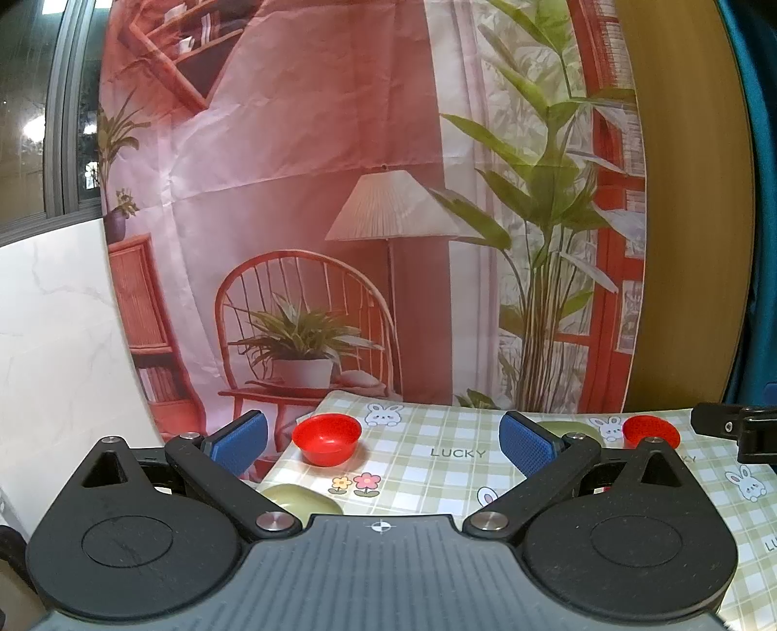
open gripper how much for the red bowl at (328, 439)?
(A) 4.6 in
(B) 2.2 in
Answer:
(A) 4.6 in
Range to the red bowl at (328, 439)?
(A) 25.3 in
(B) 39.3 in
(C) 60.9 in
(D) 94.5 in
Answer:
(A) 25.3 in
